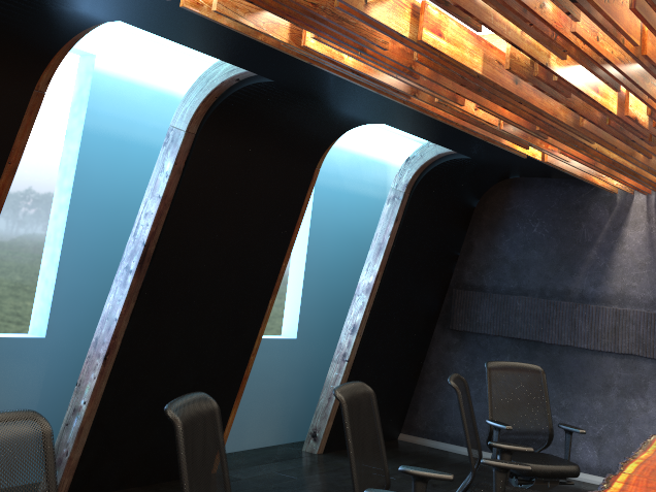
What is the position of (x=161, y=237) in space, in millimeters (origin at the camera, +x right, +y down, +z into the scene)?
(-1210, -68, 6736)

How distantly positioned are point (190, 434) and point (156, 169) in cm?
333

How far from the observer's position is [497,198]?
10.5 meters

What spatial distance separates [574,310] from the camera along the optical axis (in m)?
9.93

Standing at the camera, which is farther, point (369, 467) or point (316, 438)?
point (316, 438)

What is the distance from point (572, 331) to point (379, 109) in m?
4.18

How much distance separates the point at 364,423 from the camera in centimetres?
492

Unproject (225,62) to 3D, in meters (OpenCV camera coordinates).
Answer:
(-0.74, -1.31, 6.42)

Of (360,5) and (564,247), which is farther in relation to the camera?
(564,247)

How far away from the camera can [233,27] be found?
4.47 meters

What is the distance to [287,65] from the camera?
5732 mm

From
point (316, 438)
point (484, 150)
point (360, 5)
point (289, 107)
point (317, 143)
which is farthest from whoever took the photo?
point (316, 438)

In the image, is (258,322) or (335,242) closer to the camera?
(258,322)

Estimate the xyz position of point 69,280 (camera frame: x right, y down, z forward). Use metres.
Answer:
(-2.03, 0.25, 7.37)

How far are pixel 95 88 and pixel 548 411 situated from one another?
4.49 metres

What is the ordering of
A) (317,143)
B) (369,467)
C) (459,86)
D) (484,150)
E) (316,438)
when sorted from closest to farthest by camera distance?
1. (369,467)
2. (459,86)
3. (317,143)
4. (484,150)
5. (316,438)

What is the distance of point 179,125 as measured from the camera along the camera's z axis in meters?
6.61

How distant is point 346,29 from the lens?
422 centimetres

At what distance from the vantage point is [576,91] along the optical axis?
200 inches

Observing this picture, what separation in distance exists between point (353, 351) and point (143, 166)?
3017 mm

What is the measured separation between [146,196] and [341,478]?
3404mm

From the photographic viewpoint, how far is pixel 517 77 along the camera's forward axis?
526 centimetres

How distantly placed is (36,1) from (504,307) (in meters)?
6.89
